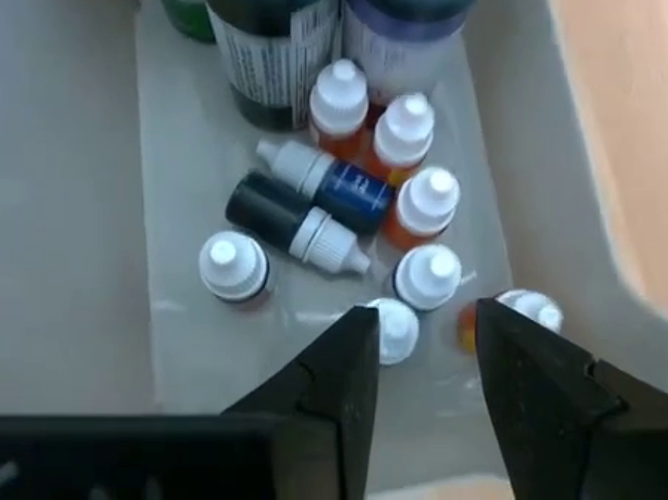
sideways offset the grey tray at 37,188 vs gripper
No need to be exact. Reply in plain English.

Seen from the wrist camera, the grey tray at 37,188 is offset from the fingertips by 9 centimetres left.

